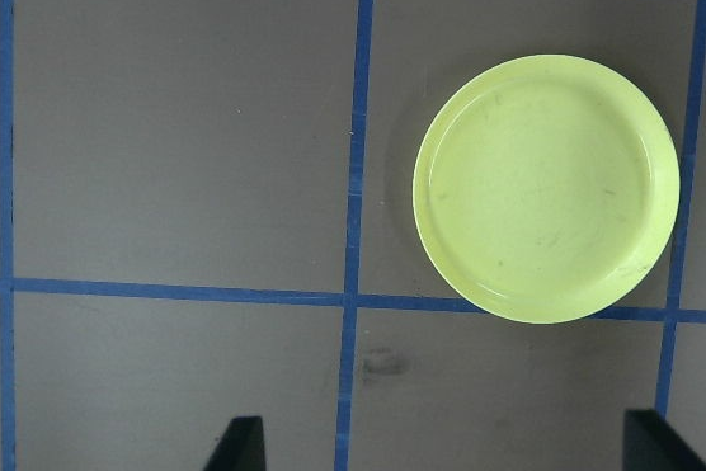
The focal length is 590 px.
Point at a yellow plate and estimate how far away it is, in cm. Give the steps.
Pixel: (545, 189)
Endpoints: (450, 285), (642, 93)
Size in pixels = √((642 - 450)² + (285 - 93)²) = 272 px
Actual size ≈ 18.7 cm
Depth = focal length × actual size / size in pixels = 590 × 18.7 / 272 = 40.6 cm
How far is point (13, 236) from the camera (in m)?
0.413
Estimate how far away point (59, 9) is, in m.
0.397
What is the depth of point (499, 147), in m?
0.414
